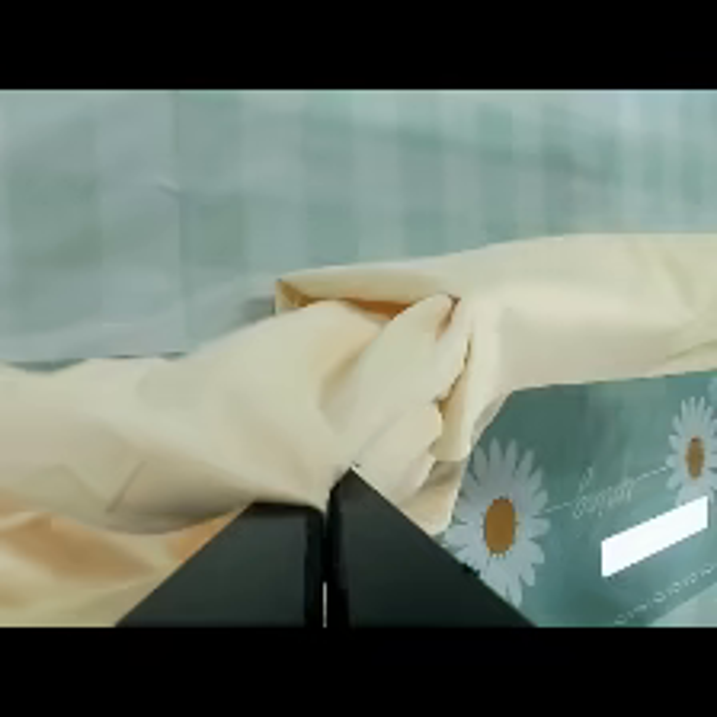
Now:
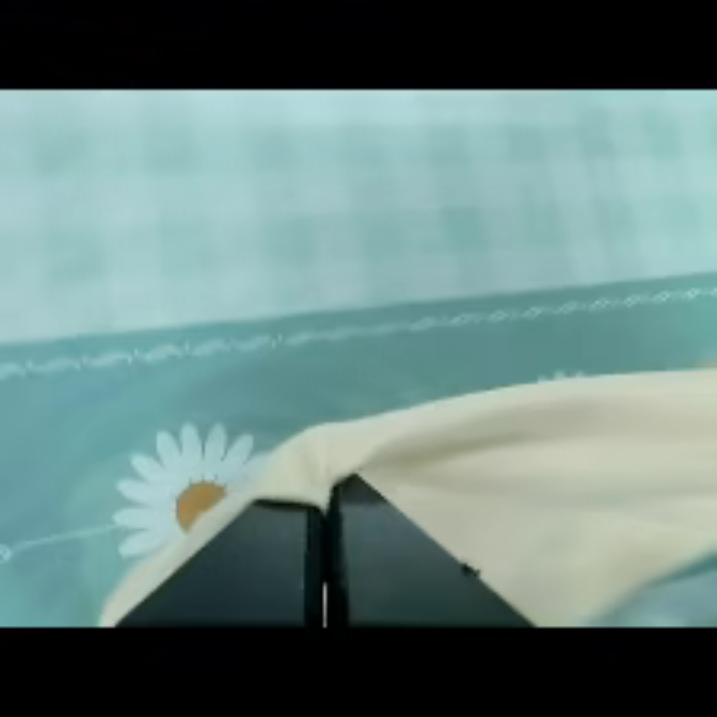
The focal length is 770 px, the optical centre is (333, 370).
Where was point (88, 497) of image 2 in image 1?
out of view
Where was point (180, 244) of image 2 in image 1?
[49, 209]
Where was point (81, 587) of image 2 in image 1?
out of view
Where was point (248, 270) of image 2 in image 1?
[152, 268]
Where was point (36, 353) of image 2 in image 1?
out of view
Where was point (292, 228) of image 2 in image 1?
[221, 209]
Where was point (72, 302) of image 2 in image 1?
out of view
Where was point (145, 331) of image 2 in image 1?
out of view
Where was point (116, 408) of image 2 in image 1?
out of view
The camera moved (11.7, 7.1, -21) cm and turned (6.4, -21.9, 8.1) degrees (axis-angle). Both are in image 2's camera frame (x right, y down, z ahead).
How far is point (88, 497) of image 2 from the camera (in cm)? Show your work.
Same point in image 1: out of view, so can't triangulate
Depth by eye: about 50.8 cm
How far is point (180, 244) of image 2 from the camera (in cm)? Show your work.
Same point in image 1: (49, 209)
Lens distortion: small
Without the rotation = (49, 209) rotated by (-6.4, 21.9, -8.1) degrees = (344, 323)
Disparity in x = 344 - 180 = 164 px
Pixels from centre = 344 - 333 = 11 px
Depth = (focal length * move right - pixels from centre * move ahead) / disparity = (770 * 11.7 - 11 * (-21)) / 164 = (9009 - (-231)) / 164 = 9240 / 164 = 56.3 cm
